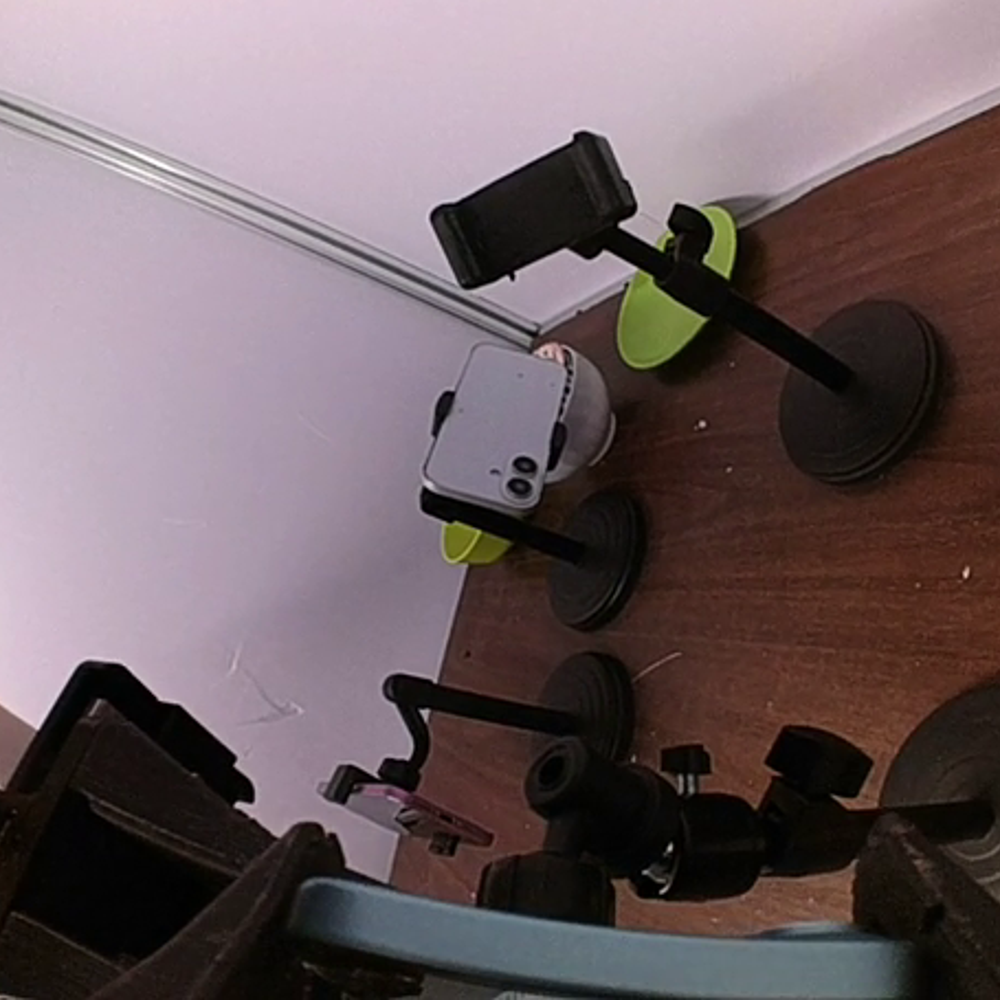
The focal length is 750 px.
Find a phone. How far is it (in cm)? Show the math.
Pixel: (493, 456)
Endpoints: (438, 411), (555, 443)
Size in the image = sqrt((555 - 438)**2 + (443 - 411)**2) = 121 px
Actual size ~ 7.7 cm
Distance = focal length * actual size / size in the image = 750 * 7.7 / 121 = 47.7 cm
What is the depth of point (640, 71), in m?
0.488
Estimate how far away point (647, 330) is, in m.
0.624
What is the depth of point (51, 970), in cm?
8.9
